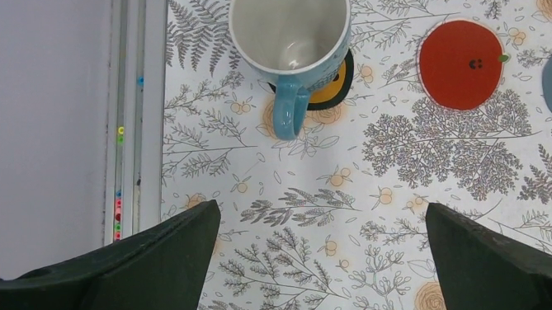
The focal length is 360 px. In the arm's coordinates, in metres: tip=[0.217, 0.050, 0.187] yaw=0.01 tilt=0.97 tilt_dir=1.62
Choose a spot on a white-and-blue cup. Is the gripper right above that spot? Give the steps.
White-and-blue cup: at (291, 6)
Going straight down, the gripper lands at: (334, 205)
Offset right in the image ≈ -0.032 m
Offset up in the image ≈ 0.162 m
Image right, in the arm's axes = (cos(yaw), sin(yaw)) = (cos(0.01), sin(0.01)) = (1.000, 0.010)
Image up, in the arm's axes = (-sin(yaw), cos(yaw)) = (-0.010, 1.000)
Move = offset right × image right + offset up × image up = -0.032 × (1.000, 0.010) + 0.162 × (-0.010, 1.000) = (-0.034, 0.162) m
New position = tip + move = (0.217, 0.050) + (-0.034, 0.162) = (0.183, 0.212) m
Distance to move = √((-0.034)² + 0.162²) = 0.166 m
Lined up (within 0.02 m)? 0.166 ≥ 0.02, so no
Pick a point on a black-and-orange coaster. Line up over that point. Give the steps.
Black-and-orange coaster: at (330, 96)
Going straight down, the gripper lands at: (334, 205)
Offset right in the image ≈ -0.003 m
Offset up in the image ≈ 0.102 m
Image right, in the arm's axes = (cos(yaw), sin(yaw)) = (cos(0.01), sin(0.01)) = (1.000, 0.010)
Image up, in the arm's axes = (-sin(yaw), cos(yaw)) = (-0.010, 1.000)
Move = offset right × image right + offset up × image up = -0.003 × (1.000, 0.010) + 0.102 × (-0.010, 1.000) = (-0.004, 0.102) m
New position = tip + move = (0.217, 0.050) + (-0.004, 0.102) = (0.213, 0.152) m
Distance to move = √((-0.004)² + 0.102²) = 0.102 m
Lined up before moving (within 0.02 m)? 0.102 ≥ 0.02, so no
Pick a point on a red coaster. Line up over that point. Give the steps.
Red coaster: at (461, 59)
Going straight down, the gripper lands at: (334, 205)
Offset right in the image ≈ 0.119 m
Offset up in the image ≈ 0.135 m
Image right, in the arm's axes = (cos(yaw), sin(yaw)) = (cos(0.01), sin(0.01)) = (1.000, 0.010)
Image up, in the arm's axes = (-sin(yaw), cos(yaw)) = (-0.010, 1.000)
Move = offset right × image right + offset up × image up = 0.119 × (1.000, 0.010) + 0.135 × (-0.010, 1.000) = (0.118, 0.136) m
New position = tip + move = (0.217, 0.050) + (0.118, 0.136) = (0.335, 0.186) m
Distance to move = √(0.118² + 0.136²) = 0.180 m
Lined up before moving (within 0.02 m)? 0.180 ≥ 0.02, so no
